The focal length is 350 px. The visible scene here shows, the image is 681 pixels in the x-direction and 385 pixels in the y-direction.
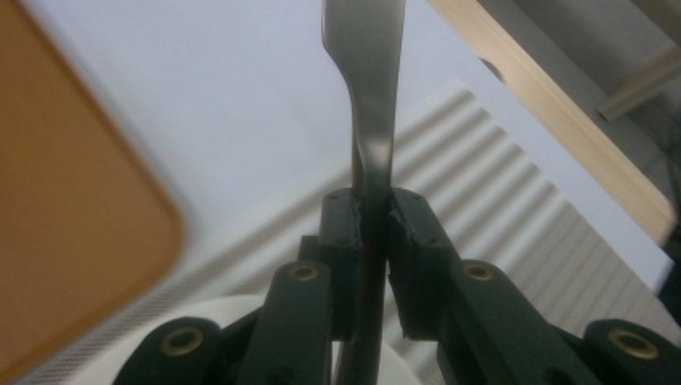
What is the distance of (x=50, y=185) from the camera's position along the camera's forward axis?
0.691 ft

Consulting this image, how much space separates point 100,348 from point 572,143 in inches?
17.36

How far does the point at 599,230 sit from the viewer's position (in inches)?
12.79

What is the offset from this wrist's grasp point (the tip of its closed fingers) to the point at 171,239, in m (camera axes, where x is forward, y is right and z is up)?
(0.103, -0.113, -0.023)

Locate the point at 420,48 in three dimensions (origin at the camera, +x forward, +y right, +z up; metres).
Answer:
(0.344, 0.079, 0.142)

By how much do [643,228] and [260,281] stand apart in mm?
401

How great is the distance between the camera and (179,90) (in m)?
0.259

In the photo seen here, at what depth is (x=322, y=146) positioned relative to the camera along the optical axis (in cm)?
27.5

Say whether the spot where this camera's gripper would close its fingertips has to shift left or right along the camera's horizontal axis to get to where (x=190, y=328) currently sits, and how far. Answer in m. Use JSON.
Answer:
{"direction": "left", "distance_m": 0.034}

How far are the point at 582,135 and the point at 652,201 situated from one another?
0.115 meters

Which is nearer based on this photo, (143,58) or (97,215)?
(97,215)

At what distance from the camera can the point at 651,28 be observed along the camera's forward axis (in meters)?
1.307

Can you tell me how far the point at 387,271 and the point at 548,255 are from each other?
0.860ft

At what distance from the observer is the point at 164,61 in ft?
0.868

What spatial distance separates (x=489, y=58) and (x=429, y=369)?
31.9cm

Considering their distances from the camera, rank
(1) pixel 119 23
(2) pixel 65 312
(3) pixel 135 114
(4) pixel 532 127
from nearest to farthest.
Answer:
(2) pixel 65 312 < (3) pixel 135 114 < (1) pixel 119 23 < (4) pixel 532 127

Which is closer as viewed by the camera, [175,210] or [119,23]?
[175,210]

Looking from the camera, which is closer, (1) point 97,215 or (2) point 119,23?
(1) point 97,215

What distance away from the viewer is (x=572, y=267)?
0.301 meters

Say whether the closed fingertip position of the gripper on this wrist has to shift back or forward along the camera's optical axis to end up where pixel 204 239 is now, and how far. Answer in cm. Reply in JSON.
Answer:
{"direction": "forward", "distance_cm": 11.4}

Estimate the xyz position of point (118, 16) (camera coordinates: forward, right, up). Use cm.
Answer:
(26.7, -17.1, 13.6)

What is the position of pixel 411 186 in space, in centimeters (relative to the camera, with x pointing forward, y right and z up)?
(28.4, 5.9, 0.4)

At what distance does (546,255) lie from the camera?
29.7 cm

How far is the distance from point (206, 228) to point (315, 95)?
13.9 centimetres

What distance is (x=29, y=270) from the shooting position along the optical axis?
0.635 ft

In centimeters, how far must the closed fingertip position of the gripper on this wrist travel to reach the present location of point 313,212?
14.4

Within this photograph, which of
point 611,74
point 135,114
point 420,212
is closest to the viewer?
point 420,212
